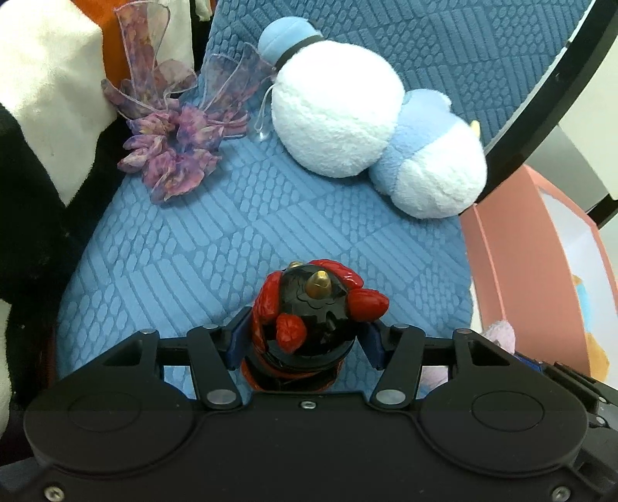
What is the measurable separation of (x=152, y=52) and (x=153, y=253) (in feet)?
0.655

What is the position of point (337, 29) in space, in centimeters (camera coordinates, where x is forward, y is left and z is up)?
(23.0, -2.9, 23.6)

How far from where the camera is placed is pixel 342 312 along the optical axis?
4.74 inches

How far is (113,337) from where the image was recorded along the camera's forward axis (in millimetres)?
159

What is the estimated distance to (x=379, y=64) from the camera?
0.197 metres

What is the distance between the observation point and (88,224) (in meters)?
0.180

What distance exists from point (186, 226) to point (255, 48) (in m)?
0.188

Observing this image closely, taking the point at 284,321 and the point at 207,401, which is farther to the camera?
the point at 284,321

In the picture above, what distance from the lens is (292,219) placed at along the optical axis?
24.8cm

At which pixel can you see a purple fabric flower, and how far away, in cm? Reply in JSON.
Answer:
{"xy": [174, 143], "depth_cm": 22.2}

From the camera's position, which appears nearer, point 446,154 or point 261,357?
point 261,357

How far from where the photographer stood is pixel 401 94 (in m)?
0.218

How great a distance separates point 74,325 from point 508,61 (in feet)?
1.538

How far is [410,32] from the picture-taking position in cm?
21.9

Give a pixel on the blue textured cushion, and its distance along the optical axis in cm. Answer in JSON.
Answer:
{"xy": [193, 251], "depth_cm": 20.6}

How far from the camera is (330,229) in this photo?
25.6 cm

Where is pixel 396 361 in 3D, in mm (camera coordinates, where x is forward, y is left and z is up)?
(79, -26, -32)

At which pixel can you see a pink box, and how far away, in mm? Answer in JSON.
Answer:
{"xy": [514, 251], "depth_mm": 264}

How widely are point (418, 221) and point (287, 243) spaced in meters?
0.155

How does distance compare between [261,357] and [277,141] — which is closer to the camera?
[261,357]
